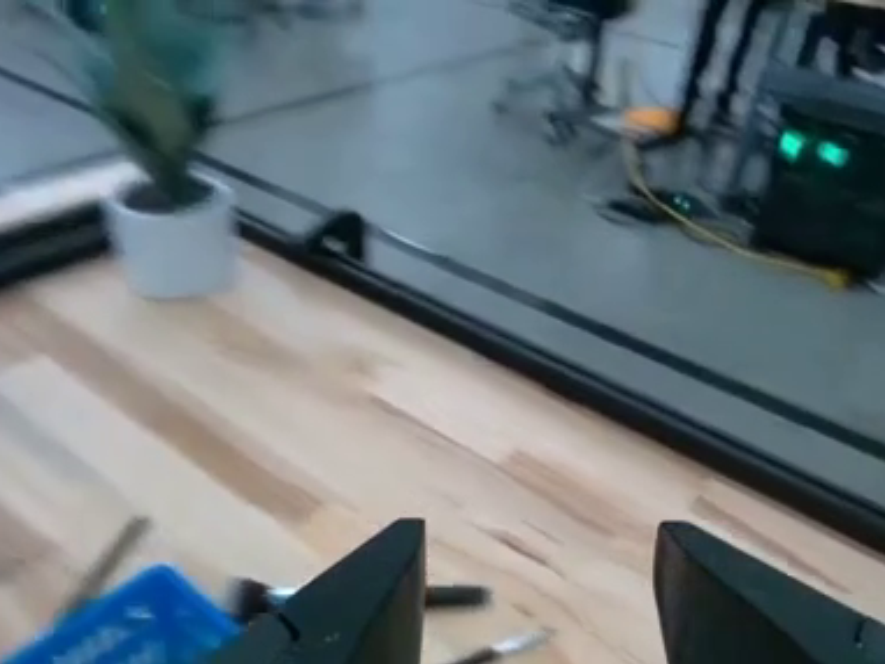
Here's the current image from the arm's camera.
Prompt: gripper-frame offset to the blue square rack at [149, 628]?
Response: left: 6.4 inches / down: 6.2 inches / forward: 7.8 inches

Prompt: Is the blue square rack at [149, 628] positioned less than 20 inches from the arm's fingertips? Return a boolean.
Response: true

